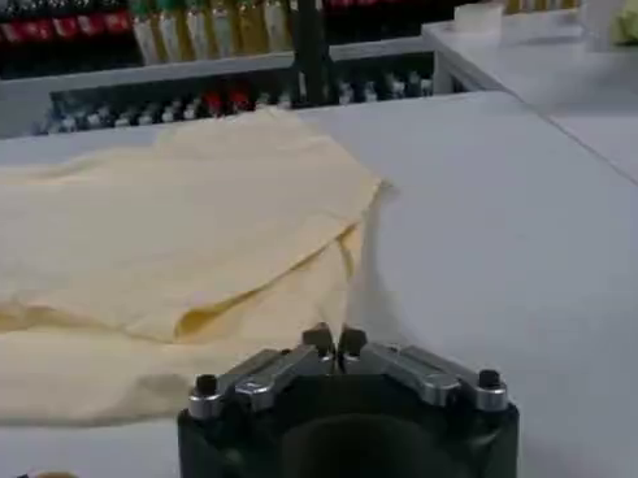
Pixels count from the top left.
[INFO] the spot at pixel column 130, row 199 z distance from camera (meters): 0.387
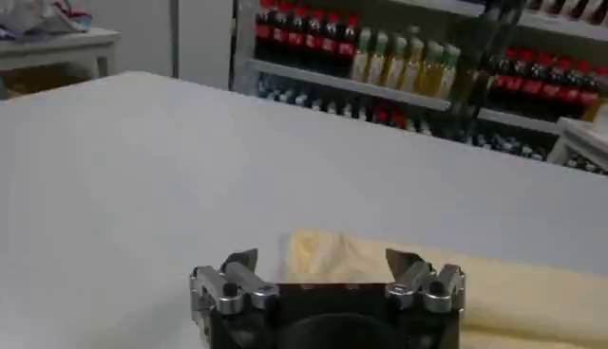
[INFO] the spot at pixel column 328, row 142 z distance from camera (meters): 0.503
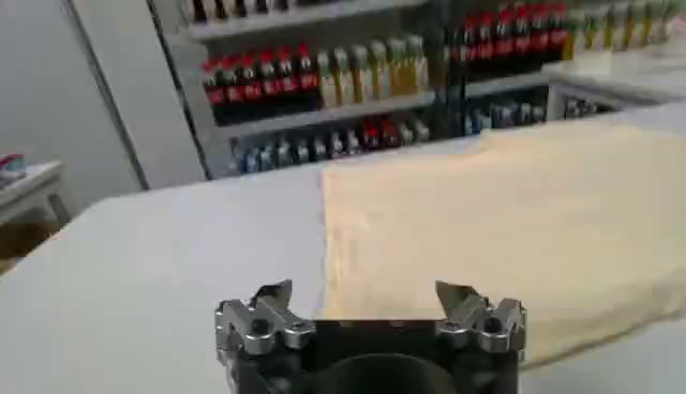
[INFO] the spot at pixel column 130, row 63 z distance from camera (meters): 1.750
